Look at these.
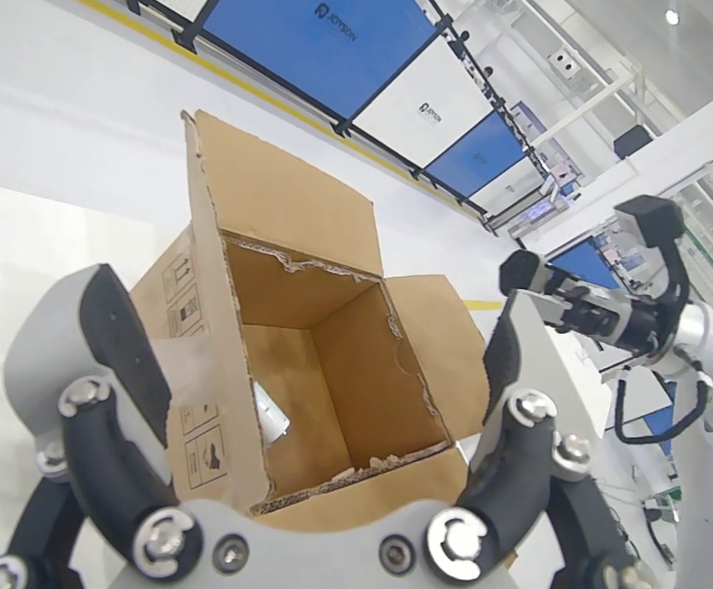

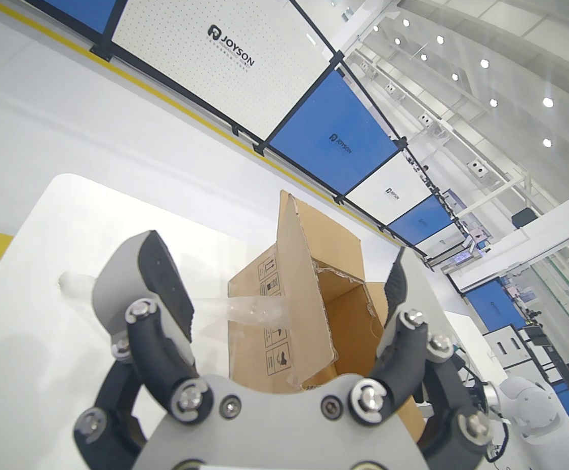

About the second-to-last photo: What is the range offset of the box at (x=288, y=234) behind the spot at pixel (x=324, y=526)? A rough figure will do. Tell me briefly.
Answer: It's 15 cm deeper.
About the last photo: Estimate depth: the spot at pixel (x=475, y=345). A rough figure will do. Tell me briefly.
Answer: Roughly 153 cm from the viewpoint.
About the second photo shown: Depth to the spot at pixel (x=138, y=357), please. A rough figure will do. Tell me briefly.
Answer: The spot at pixel (x=138, y=357) sits about 7 cm away.
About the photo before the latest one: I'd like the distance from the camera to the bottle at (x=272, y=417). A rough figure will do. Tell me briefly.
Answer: Maybe 44 cm.
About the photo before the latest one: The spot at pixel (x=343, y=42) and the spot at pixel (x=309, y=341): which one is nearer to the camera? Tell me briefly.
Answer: That's the spot at pixel (x=309, y=341).
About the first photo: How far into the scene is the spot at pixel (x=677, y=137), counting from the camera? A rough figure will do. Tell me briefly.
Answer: It's about 466 cm away.
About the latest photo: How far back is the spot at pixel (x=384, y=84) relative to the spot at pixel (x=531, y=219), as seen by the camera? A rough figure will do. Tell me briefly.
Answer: Looks like 130 cm.
